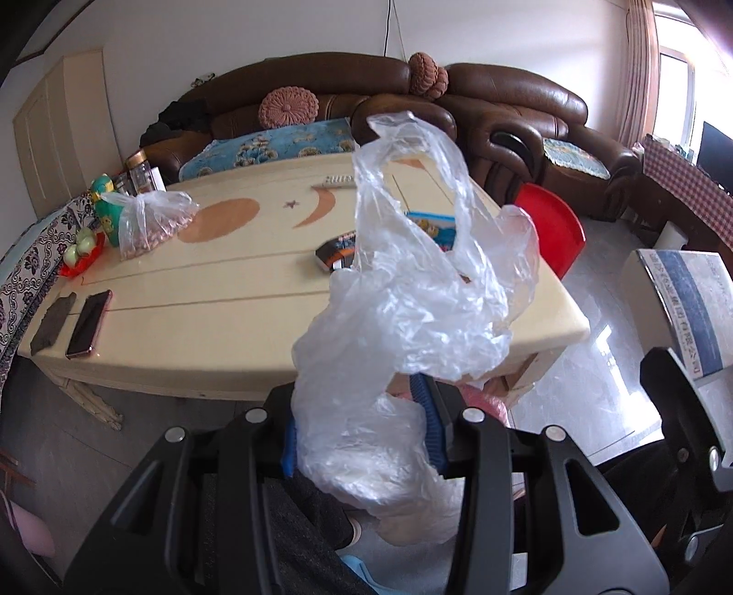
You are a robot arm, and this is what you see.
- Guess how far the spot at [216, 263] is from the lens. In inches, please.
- 17.3 inches
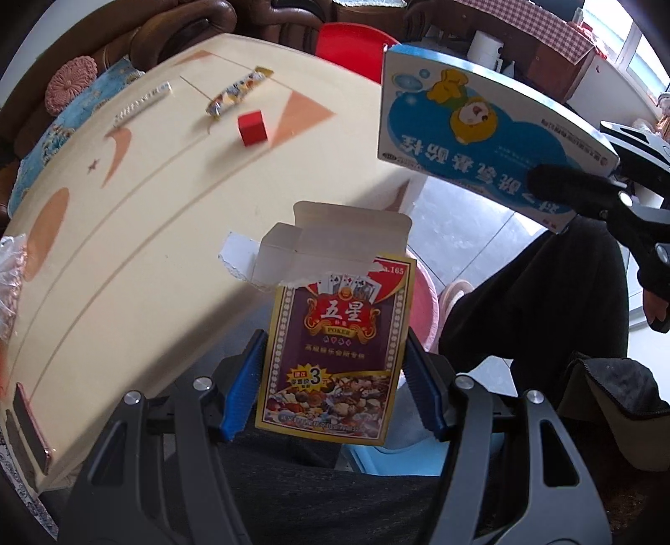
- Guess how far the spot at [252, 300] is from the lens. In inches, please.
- 8.6 inches
